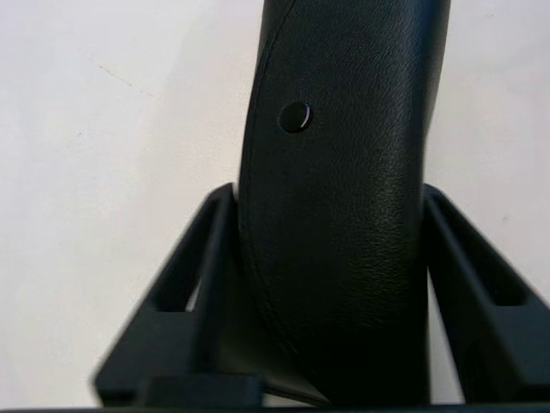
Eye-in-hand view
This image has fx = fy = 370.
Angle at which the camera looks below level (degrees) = 77
